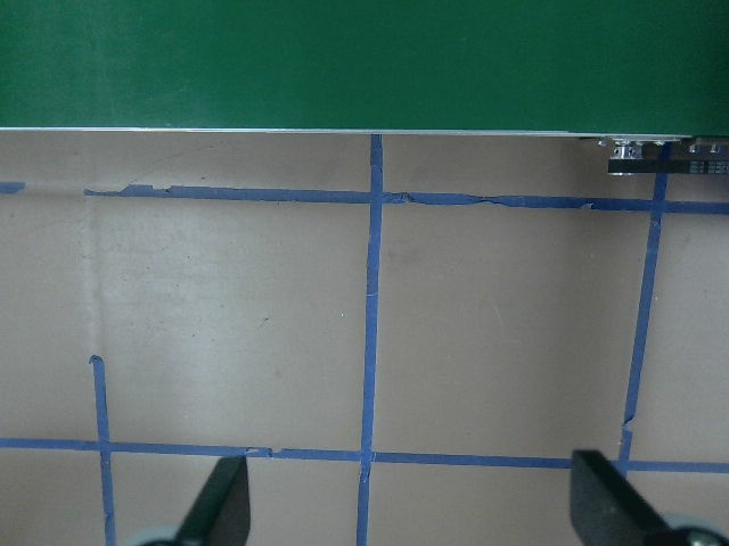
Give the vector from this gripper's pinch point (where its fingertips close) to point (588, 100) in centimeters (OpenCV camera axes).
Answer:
(14.0, -17.6, 20.3)

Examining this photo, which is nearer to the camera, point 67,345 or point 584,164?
point 584,164

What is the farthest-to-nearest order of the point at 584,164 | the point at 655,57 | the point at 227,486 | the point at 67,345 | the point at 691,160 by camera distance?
the point at 67,345, the point at 584,164, the point at 691,160, the point at 655,57, the point at 227,486

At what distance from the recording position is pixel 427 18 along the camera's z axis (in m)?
0.359

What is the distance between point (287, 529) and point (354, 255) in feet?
0.906

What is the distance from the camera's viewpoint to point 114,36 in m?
0.365

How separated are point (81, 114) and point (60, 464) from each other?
1.102ft

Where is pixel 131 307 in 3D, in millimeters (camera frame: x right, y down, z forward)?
(-210, 31, 473)

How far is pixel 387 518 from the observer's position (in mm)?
506

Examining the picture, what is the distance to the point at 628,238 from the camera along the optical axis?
453mm

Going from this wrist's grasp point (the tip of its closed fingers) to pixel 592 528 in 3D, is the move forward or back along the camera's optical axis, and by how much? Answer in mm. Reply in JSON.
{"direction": "back", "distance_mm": 29}

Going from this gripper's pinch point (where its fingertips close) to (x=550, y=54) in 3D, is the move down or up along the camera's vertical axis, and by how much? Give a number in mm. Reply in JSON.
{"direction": "up", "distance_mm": 207}

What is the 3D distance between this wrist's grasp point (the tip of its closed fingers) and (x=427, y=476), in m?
0.365

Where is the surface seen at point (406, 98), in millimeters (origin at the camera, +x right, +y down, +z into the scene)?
(27, -121, 366)

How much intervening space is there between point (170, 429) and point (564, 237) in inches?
15.62

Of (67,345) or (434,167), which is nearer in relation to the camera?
(434,167)

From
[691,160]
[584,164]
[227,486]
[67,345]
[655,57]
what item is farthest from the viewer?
[67,345]

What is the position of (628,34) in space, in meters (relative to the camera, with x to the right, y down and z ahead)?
(0.177, -0.161, 0.357)

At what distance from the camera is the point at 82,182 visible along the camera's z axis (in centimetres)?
45.3

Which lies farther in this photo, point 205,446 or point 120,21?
point 205,446

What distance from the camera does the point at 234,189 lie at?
452 millimetres

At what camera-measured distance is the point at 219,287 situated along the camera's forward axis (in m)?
0.468

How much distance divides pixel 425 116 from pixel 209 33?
159 millimetres

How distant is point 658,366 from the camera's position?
1.553 ft

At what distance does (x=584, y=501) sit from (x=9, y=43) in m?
0.442

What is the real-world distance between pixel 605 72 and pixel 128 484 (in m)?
0.539

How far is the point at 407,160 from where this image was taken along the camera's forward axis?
0.444 m
